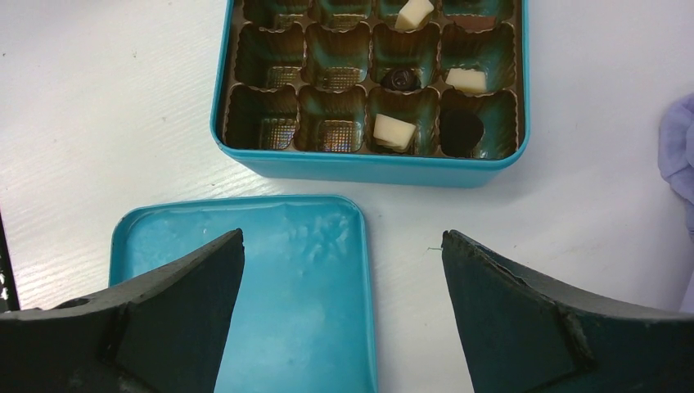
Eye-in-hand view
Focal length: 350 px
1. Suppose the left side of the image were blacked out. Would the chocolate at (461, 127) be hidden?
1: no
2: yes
1
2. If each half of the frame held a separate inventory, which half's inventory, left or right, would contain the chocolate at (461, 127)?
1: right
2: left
1
